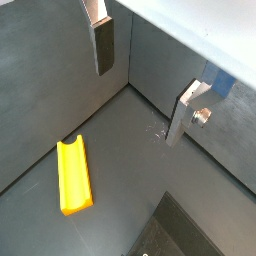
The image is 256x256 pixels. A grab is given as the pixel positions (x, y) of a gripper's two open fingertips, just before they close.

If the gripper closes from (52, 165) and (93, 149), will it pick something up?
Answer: Yes

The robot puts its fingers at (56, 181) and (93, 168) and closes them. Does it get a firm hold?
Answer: Yes

